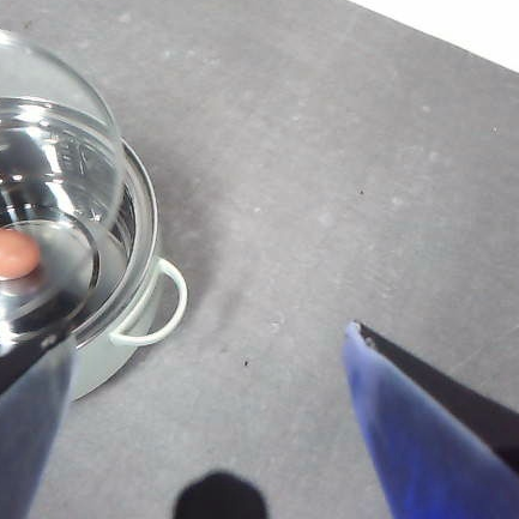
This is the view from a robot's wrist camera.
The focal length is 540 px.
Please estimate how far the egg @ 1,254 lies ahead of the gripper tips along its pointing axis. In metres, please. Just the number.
0.286
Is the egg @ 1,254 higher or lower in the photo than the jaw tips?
higher
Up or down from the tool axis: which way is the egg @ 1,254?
down
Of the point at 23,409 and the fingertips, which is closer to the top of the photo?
the fingertips
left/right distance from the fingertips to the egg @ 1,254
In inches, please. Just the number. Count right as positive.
-6.7
